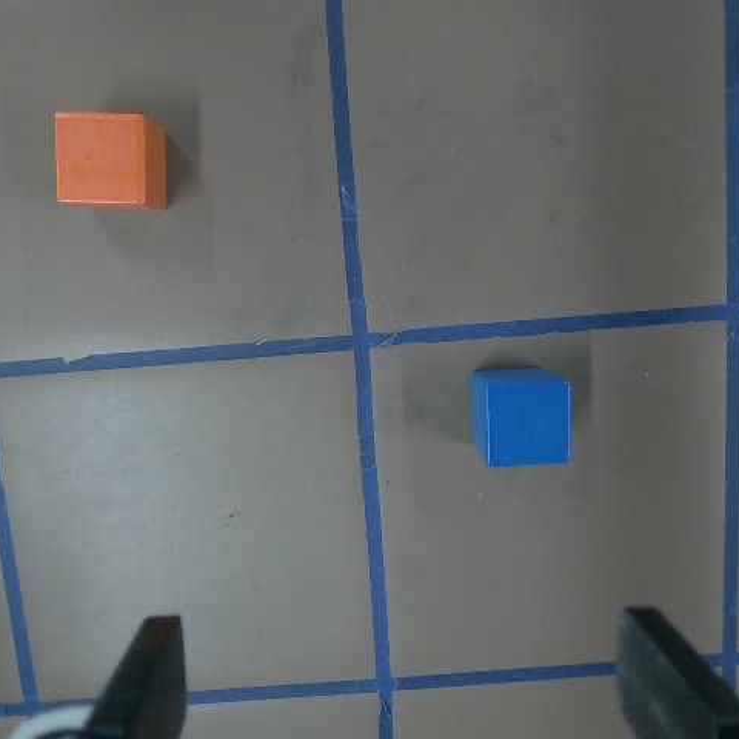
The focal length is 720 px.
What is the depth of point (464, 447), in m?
0.468
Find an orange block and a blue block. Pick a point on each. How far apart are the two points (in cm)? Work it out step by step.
Orange block: at (110, 153), depth ≈ 39.2 cm
Blue block: at (522, 407), depth ≈ 41.2 cm
Offset in the image plane ≈ 27.0 cm
Depth offset = 41.2 − 39.2 = 2.0 cm
Straight-line distance = √(offset in the image plane² + depth offset²) = √(27.0² + 2.0²) = 27.1 cm
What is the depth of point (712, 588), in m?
0.483
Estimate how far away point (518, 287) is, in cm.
45.2
